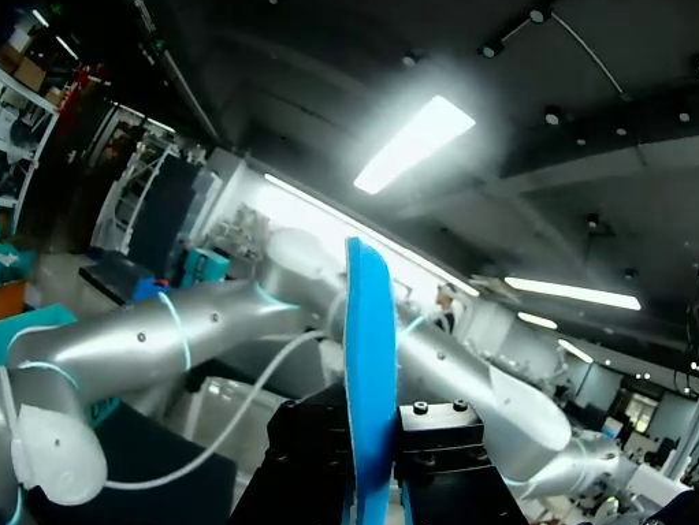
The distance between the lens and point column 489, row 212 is 3.6 metres.
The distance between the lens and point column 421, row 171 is 3.6 metres.
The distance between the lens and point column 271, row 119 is 4.4 metres.
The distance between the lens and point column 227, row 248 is 5.3 metres.
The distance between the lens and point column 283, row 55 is 2.7 metres.
